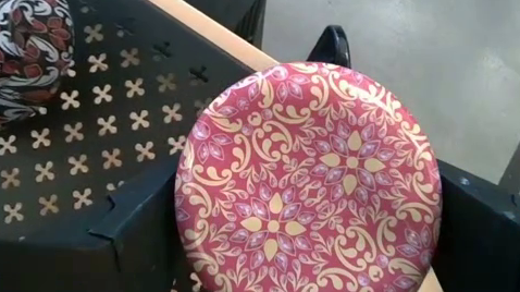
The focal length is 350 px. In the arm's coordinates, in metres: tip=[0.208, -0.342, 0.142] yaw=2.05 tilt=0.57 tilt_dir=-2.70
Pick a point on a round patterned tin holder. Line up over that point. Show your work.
Round patterned tin holder: at (309, 183)
Spot straight below the gripper: (305, 162)
Error right in the picture ≈ -0.002 m
Error up in the picture ≈ -0.007 m
Picture right, in the arm's axes = (cos(yaw), sin(yaw)) = (cos(2.05), sin(2.05)) = (-0.461, 0.887)
Picture up, in the arm's axes = (-sin(yaw), cos(yaw)) = (-0.887, -0.461)
Move = error right × picture right + error up × picture up = -0.002 × (-0.461, 0.887) + (-0.007) × (-0.887, -0.461) = (0.007, 0.001) m
New position = tip + move = (0.208, -0.342) + (0.007, 0.001) = (0.215, -0.341) m
Distance to move = √(0.007² + 0.001²) = 0.007 m
Lined up already (within 0.02 m)? 0.007 < 0.02, so yes
